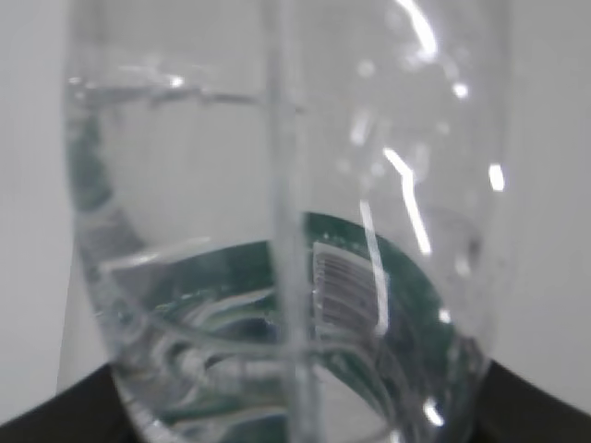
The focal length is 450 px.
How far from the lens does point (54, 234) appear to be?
0.437 meters

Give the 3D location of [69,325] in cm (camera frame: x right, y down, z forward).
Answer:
(-23.1, 12.2, 46.3)

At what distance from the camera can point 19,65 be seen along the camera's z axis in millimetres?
401

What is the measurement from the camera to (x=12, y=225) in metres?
0.374

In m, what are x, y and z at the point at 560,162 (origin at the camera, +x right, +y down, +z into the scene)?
(0.198, -0.032, 0.344)

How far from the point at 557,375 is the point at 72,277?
1.458 feet

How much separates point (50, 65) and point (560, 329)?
0.504 meters

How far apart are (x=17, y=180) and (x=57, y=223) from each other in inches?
2.76

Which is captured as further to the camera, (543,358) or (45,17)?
(45,17)

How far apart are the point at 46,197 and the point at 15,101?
0.294 feet

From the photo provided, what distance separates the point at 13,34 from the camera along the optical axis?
396mm

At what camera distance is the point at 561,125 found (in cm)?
34.8

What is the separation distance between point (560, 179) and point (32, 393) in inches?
18.02

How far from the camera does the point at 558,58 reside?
0.354 meters

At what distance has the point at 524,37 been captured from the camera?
0.362 m

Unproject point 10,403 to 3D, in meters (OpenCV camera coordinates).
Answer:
(-0.224, 0.155, 0.354)

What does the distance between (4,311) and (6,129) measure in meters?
0.147

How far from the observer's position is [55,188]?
1.454 ft

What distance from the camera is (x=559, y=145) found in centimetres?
34.6
